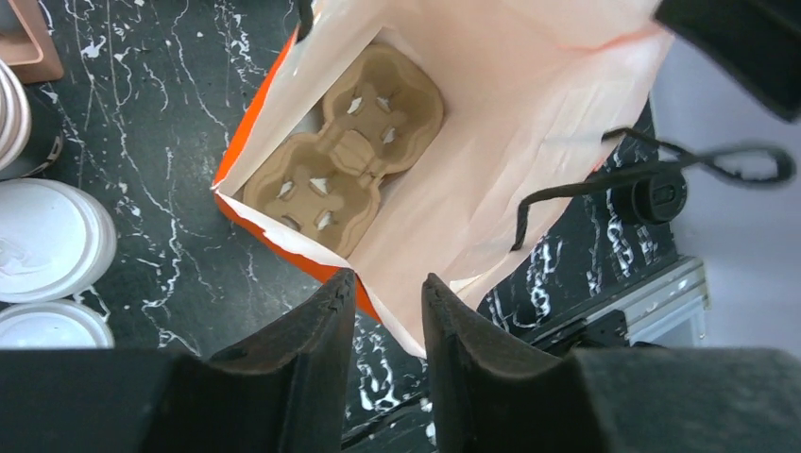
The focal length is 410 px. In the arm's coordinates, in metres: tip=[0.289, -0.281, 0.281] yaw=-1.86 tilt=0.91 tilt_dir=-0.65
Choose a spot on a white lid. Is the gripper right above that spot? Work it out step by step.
White lid: at (42, 224)
Going straight down, the gripper lands at: (275, 236)
Gap right in the image ~ -0.167 m
Gap up in the image ~ 0.016 m
Image right, in the arm's axes = (cos(yaw), sin(yaw)) = (cos(-1.86), sin(-1.86)) = (-0.285, -0.958)
Image up, in the arm's axes = (-sin(yaw), cos(yaw)) = (0.958, -0.285)
Move = gap right * image right + gap up * image up = -0.167 * (-0.285, -0.958) + 0.016 * (0.958, -0.285) = (0.063, 0.155) m
Goal = tip + move = (0.289, -0.281) + (0.063, 0.155) = (0.352, -0.126) m
Length of the move = sqrt(0.063**2 + 0.155**2) = 0.167 m
Lined up (within 0.02 m)? 0.167 >= 0.02, so no
